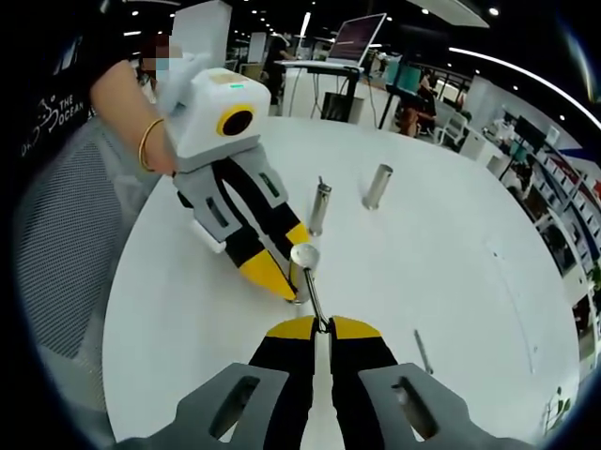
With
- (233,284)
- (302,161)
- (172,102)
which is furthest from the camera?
(302,161)

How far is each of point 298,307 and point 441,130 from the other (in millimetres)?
2702

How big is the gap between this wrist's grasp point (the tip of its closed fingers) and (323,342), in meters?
0.04

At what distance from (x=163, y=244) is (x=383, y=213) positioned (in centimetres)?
28.7

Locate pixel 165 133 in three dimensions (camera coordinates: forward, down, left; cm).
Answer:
(10.6, -7.2, 11.0)

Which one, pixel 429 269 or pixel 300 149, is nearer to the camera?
pixel 429 269

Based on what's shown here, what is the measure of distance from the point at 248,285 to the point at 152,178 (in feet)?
0.86

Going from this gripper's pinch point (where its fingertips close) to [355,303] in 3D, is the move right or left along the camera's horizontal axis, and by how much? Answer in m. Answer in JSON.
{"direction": "right", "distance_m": 0.036}

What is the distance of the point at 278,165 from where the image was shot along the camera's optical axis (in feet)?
1.01

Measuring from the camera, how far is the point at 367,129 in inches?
20.41

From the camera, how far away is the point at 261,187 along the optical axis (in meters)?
0.16

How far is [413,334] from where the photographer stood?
15.9 centimetres

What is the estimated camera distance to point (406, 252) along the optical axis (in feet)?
0.75

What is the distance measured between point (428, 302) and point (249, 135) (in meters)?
0.24

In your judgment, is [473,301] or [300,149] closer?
[473,301]

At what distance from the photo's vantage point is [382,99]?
1672 millimetres

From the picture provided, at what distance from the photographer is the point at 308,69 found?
21.95 inches

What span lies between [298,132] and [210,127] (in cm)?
35.5

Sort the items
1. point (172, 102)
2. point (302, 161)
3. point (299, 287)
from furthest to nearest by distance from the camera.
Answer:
point (302, 161) > point (299, 287) > point (172, 102)

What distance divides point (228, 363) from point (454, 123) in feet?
13.87

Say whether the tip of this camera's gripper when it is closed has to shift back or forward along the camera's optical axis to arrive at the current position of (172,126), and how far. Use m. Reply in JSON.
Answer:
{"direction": "back", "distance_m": 0.032}

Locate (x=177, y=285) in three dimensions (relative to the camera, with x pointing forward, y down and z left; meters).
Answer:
(0.154, 0.055, 0.132)

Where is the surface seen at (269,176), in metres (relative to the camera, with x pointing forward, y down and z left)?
(0.164, -0.045, 0.037)

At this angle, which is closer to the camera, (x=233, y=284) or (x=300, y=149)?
(x=233, y=284)

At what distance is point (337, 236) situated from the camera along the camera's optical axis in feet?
0.75

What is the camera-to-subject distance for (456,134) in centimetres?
263.0

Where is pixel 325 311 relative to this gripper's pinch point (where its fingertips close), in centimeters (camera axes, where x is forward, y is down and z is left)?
(4.2, 1.2, -0.7)
